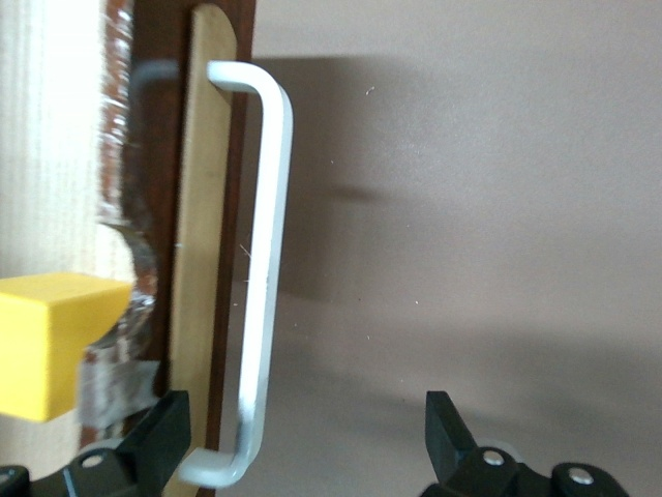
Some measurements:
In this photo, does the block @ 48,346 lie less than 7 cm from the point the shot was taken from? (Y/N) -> N
